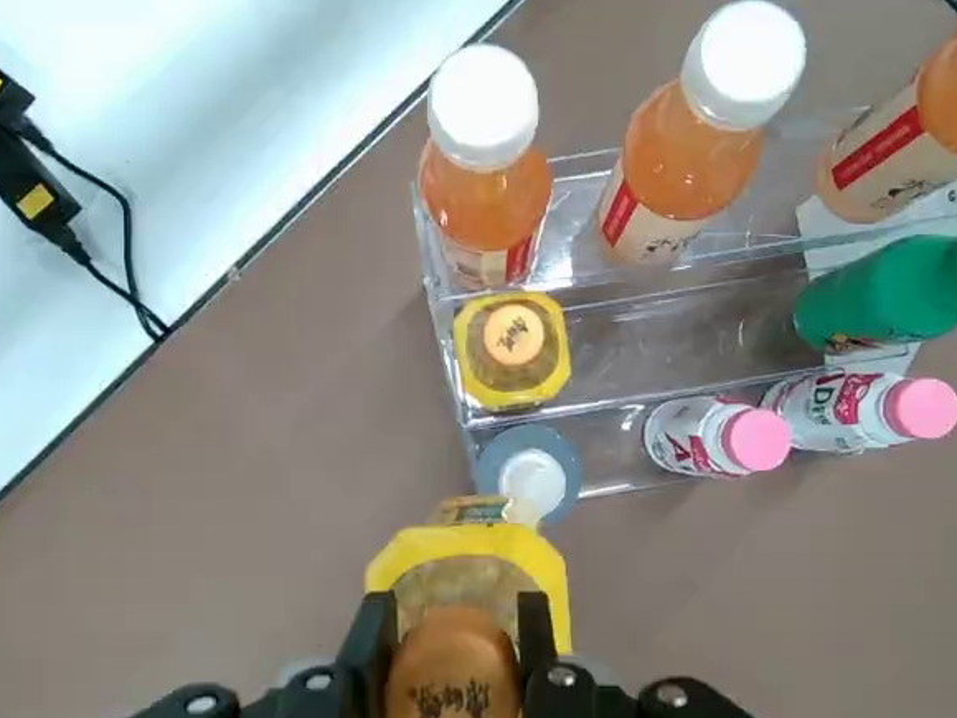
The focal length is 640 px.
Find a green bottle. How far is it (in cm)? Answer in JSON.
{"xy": [919, 284], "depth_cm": 36.8}
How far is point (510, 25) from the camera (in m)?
0.609
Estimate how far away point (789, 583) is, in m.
0.585
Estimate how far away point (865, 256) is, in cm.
41.7
